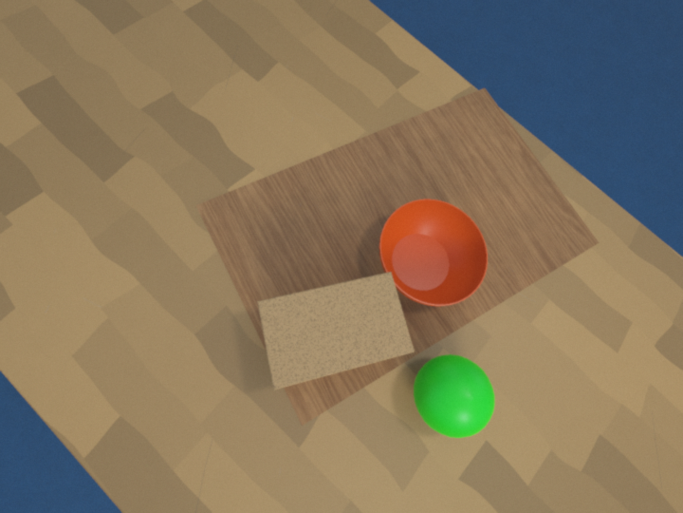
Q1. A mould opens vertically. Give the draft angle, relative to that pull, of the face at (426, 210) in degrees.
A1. 24

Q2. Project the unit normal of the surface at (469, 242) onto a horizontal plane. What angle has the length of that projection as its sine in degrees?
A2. 64

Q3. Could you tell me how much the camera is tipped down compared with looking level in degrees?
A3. 71

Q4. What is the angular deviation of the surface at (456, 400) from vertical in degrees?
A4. 70

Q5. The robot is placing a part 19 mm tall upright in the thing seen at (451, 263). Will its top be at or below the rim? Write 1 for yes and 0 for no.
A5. 1

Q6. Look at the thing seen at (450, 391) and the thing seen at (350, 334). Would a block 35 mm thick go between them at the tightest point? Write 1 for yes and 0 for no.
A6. 0

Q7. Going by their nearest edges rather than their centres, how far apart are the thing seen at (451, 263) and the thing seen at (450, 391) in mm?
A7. 46

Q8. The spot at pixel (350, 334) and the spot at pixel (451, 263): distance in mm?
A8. 164

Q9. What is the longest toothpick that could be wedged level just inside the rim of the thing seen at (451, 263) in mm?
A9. 111

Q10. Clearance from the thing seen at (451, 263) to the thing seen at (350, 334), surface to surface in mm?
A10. 4

